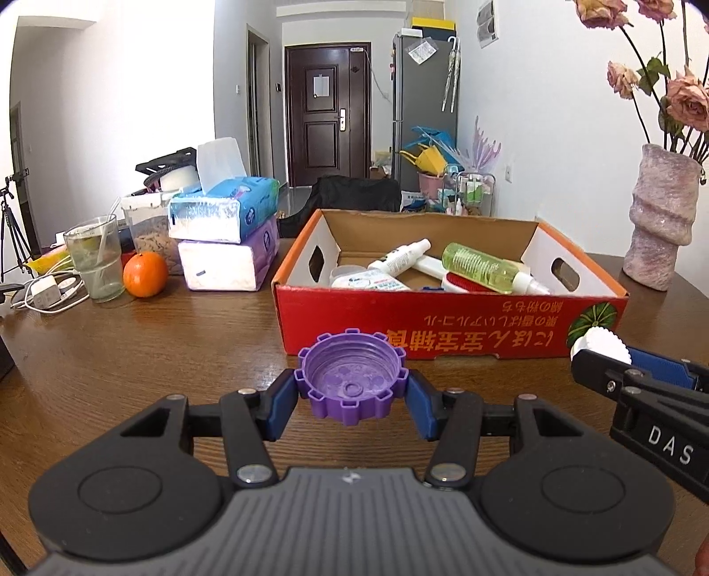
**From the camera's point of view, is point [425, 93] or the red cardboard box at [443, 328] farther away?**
point [425, 93]

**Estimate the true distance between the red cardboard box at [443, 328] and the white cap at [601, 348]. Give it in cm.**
12.8

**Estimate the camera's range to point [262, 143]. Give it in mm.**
3408

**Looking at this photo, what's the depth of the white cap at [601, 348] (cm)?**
14.2

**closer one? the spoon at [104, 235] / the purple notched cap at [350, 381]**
purple notched cap

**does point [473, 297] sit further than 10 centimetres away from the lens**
Yes

